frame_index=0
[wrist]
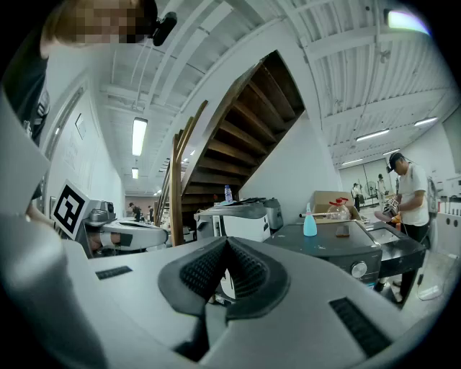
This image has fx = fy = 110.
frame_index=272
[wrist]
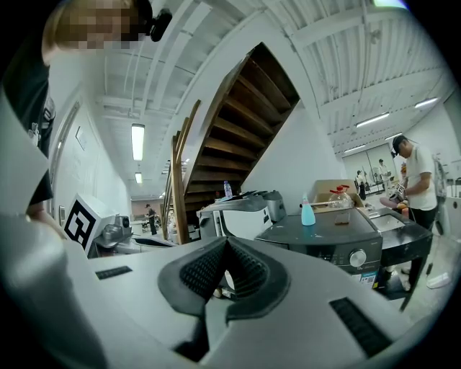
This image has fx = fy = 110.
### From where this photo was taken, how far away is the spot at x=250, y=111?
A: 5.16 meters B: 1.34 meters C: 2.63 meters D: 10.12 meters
B

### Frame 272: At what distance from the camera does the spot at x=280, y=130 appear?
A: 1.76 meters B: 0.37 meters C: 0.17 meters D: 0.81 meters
A

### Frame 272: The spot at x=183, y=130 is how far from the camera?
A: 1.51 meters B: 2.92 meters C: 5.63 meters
A

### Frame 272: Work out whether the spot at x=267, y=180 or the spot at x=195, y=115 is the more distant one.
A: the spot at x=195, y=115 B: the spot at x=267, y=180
B

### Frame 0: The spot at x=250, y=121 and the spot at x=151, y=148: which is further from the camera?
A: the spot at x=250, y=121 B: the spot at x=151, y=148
B

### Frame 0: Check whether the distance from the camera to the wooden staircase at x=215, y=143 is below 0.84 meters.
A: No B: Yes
A

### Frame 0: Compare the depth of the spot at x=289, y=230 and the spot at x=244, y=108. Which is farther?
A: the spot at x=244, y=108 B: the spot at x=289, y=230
A

